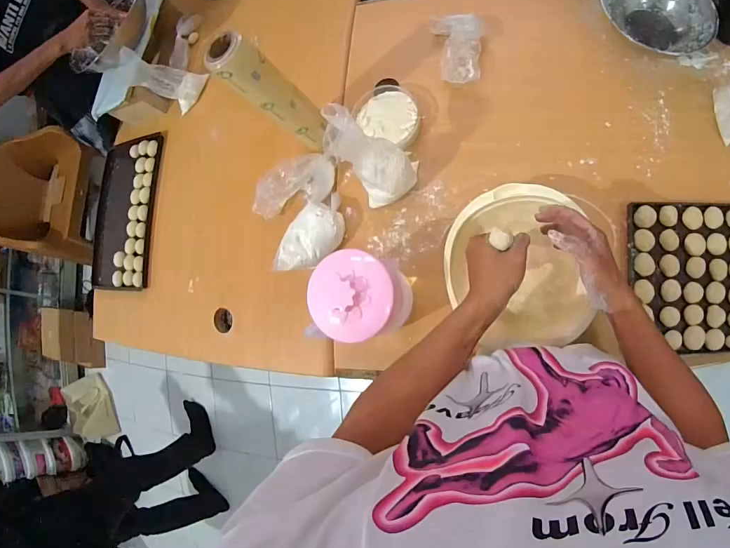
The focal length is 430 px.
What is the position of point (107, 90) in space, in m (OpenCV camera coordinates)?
(-0.631, -0.383, 0.811)

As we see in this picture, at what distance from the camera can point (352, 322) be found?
0.548 m

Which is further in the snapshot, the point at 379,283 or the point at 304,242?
the point at 304,242

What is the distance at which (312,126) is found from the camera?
678mm

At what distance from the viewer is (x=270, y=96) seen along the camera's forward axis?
0.580 m

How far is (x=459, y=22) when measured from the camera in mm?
635

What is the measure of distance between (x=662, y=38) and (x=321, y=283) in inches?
28.03

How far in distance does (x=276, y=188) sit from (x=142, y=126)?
52.6cm

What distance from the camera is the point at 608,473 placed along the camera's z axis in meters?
0.220

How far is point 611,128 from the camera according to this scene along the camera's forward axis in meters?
0.581

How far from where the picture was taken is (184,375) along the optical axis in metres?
1.736

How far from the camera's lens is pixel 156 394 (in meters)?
1.766

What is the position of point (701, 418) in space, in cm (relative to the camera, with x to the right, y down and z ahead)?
(32.3, 16.2, 31.9)

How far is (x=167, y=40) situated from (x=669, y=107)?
1179 mm

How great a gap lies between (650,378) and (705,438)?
3.72 inches

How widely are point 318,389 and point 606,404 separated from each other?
133.2 centimetres

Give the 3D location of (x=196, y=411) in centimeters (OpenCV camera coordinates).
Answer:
(-73.9, 58.4, 167.5)

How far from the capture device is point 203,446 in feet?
5.184

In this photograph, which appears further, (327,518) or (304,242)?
(304,242)

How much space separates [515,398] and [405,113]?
514 mm

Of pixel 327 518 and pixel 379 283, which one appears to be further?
pixel 379 283
